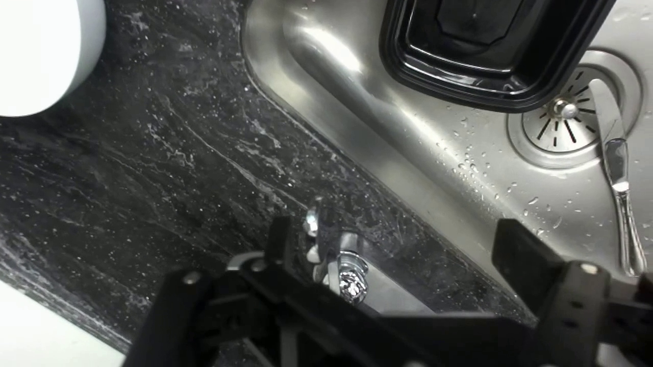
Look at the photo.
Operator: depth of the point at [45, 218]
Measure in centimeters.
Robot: 21.5 centimeters
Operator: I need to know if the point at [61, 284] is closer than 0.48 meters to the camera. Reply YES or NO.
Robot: YES
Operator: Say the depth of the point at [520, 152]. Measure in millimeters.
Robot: 378 millimeters
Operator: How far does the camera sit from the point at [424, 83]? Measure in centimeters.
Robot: 30.4 centimeters
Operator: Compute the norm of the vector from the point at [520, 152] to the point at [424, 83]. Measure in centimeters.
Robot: 14.6 centimeters
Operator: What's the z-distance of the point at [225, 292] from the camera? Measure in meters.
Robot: 0.111 meters
